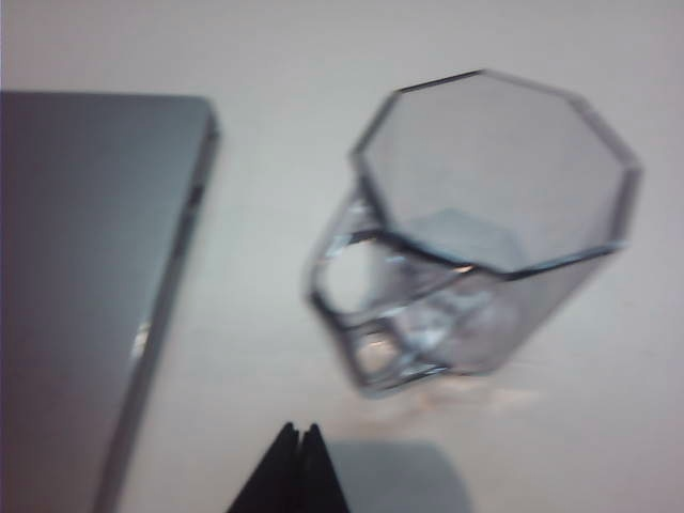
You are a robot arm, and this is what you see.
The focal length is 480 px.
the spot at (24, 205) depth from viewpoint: 248 millimetres
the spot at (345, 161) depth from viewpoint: 282 millimetres
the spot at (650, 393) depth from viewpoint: 204 millimetres
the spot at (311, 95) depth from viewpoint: 314 millimetres
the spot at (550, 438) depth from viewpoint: 197 millimetres
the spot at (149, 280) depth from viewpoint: 222 millimetres
